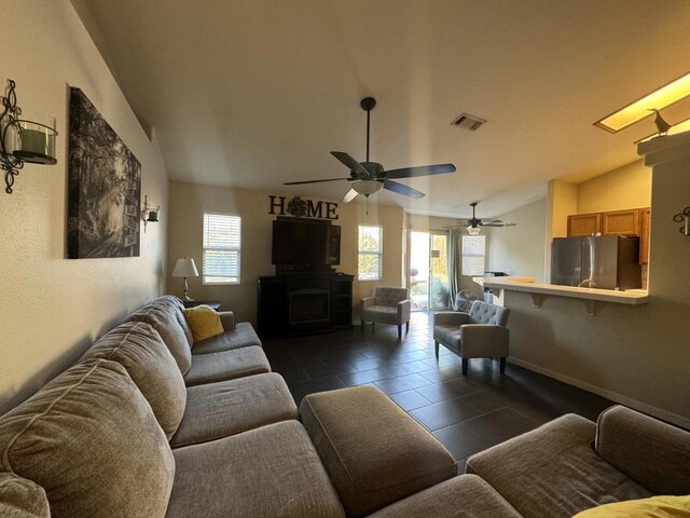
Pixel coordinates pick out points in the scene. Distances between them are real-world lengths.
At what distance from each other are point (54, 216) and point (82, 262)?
0.37 m

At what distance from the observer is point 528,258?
648 centimetres

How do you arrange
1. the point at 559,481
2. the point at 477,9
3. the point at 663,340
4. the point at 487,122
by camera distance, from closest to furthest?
the point at 559,481
the point at 477,9
the point at 663,340
the point at 487,122

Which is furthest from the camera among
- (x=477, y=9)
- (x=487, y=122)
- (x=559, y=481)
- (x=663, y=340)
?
(x=487, y=122)

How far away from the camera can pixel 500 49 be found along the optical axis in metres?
2.25

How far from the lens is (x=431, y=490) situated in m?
1.05

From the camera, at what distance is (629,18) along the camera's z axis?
6.85ft

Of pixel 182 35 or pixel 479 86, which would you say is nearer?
pixel 182 35

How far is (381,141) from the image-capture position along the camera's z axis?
346 centimetres

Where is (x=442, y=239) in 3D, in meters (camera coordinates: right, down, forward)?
(2.72, -0.56, 7.59)

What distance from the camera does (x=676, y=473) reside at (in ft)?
3.54

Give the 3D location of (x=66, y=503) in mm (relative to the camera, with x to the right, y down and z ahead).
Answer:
(-683, 598, 666)

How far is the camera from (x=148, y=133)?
3.01 meters

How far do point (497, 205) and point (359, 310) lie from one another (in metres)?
4.13

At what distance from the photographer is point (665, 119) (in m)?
3.62

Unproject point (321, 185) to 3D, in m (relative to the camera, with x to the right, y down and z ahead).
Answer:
(-0.41, -1.31, 4.81)

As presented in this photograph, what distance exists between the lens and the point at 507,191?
18.1 ft

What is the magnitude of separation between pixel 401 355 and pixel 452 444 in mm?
1814

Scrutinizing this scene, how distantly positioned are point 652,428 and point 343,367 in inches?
105

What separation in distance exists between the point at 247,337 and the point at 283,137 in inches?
93.8

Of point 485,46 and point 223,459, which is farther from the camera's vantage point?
point 485,46

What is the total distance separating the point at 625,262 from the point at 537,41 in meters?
3.93
